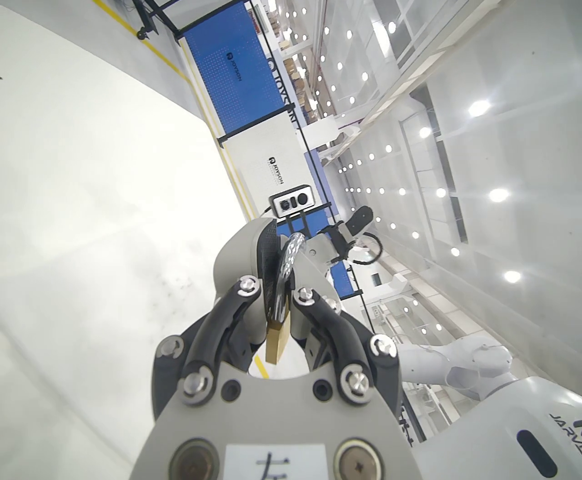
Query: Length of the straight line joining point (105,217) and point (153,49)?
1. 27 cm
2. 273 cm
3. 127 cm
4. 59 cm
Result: 2
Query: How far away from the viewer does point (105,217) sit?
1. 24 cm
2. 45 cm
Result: 1
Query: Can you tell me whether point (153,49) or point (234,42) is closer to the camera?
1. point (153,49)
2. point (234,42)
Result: 1
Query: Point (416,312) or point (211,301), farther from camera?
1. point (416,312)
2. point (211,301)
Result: 1
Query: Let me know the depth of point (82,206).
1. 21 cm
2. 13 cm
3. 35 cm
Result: 1
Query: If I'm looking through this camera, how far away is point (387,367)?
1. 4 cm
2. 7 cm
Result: 2
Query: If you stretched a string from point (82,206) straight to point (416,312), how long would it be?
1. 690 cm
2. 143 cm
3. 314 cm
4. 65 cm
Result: 1
